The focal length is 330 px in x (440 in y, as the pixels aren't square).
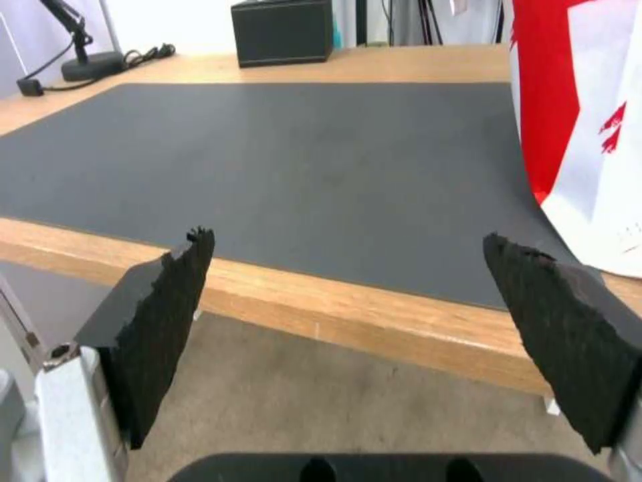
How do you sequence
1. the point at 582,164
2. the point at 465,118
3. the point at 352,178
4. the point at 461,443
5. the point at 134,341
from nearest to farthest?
the point at 134,341, the point at 582,164, the point at 352,178, the point at 465,118, the point at 461,443

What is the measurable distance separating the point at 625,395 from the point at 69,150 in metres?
0.641

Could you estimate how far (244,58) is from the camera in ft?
2.391

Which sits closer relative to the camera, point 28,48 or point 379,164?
point 379,164

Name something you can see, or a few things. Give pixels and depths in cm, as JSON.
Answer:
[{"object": "black tissue box", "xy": [282, 32], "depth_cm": 69.5}]

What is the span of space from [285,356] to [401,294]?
1020 mm

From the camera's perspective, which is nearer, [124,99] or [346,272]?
[346,272]

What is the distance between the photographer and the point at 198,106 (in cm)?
58.9

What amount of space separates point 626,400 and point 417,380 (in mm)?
1110

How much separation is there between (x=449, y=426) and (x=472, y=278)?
88.4cm

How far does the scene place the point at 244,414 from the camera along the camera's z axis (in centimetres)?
107.7

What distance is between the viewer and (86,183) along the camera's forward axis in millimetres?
425

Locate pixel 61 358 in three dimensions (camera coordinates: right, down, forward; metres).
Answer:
(-0.057, 0.019, 0.071)

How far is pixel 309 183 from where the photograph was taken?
1.235 feet

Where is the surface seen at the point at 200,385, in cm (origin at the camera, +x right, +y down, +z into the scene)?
(-43.2, 37.3, 116.0)

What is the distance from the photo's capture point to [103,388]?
7.4 cm

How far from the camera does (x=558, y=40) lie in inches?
8.75

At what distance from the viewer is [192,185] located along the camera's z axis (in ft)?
1.303
